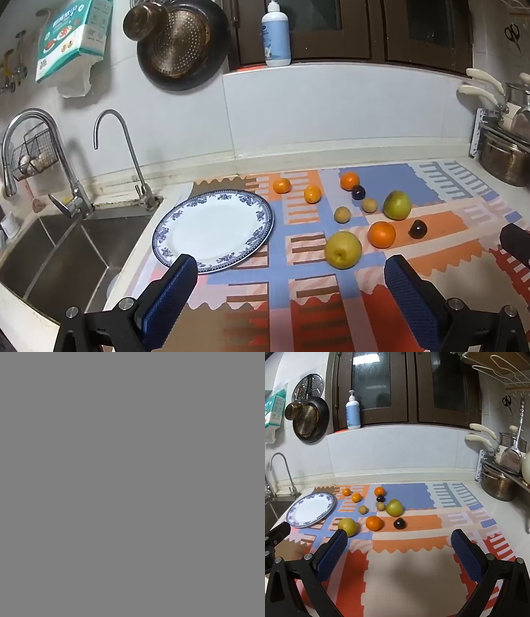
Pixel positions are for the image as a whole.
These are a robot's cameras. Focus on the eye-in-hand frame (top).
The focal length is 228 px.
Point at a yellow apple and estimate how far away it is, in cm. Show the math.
Location: (343, 249)
Endpoints: (329, 264), (356, 236)
Span in pixels = sqrt((356 - 329)**2 + (264 - 236)**2) = 39 px
Physical span ~ 4.9 cm
Distance from the camera = focal length * physical span / span in pixels = 228 * 4.9 / 39 = 28.6 cm
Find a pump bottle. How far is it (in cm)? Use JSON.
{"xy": [275, 32], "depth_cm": 39.7}
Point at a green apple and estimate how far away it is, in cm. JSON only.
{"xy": [397, 204], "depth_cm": 33.5}
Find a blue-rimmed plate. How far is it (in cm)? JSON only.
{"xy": [253, 247], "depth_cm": 31.3}
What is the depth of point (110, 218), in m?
0.45
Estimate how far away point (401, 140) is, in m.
0.54
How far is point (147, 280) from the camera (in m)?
0.27
